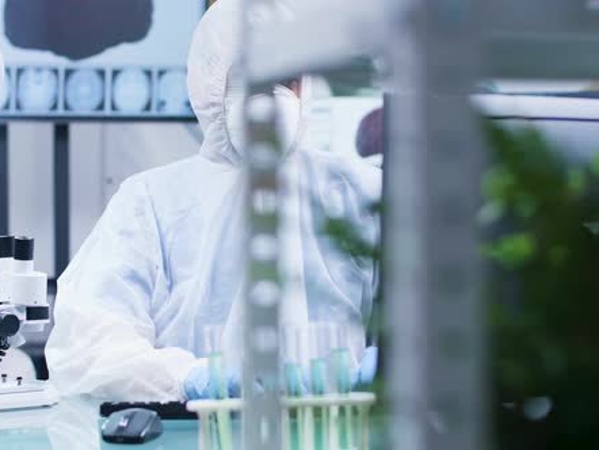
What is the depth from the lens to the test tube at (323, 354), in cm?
247.4
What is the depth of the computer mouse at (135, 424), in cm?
302.8
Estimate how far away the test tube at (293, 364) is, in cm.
242.2
